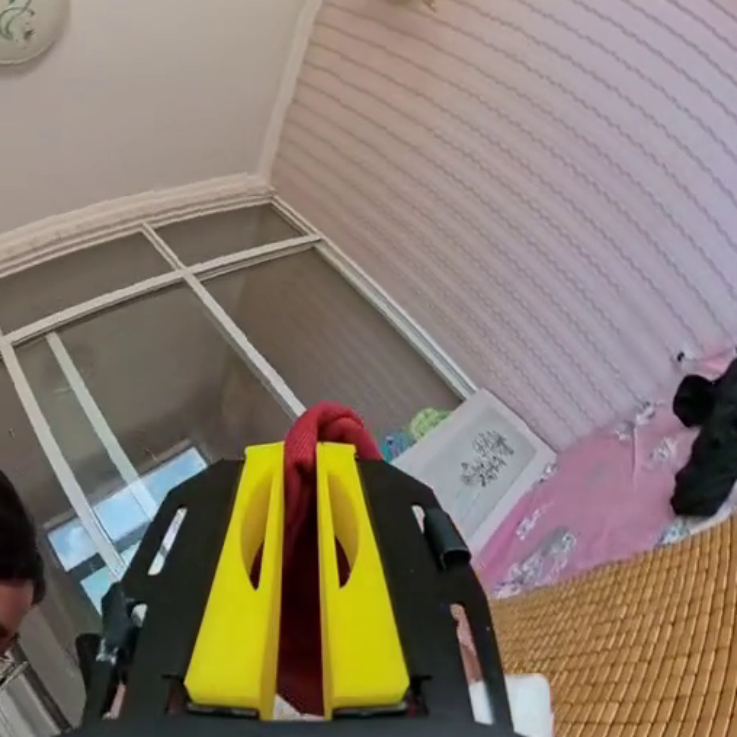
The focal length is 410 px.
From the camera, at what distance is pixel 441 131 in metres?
1.941

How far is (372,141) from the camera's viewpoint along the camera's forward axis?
2183 mm

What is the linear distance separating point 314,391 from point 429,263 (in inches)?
39.17

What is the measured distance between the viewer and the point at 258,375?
196.3 centimetres

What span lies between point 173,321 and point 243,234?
851mm

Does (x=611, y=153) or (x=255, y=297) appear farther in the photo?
(x=255, y=297)

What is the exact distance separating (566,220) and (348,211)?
1.293m

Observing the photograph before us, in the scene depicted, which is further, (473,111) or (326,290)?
(326,290)

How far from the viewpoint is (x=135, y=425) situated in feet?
5.164

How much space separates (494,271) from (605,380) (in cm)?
79.0

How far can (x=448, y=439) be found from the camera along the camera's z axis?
6.638 feet

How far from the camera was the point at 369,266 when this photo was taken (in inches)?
102.52

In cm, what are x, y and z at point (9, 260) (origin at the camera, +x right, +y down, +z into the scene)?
(-184.5, -67.4, 160.0)

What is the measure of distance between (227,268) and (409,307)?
1111mm

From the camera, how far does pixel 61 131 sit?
58.07 inches

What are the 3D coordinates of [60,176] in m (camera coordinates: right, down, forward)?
(-1.530, -1.093, 1.638)

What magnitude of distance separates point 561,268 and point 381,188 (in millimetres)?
1080

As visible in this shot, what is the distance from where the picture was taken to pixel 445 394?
2.461 m

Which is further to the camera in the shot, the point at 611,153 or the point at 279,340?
the point at 279,340

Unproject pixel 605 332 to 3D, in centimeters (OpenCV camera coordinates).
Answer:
(117.1, -21.3, 187.9)

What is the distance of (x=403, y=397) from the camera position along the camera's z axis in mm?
2325
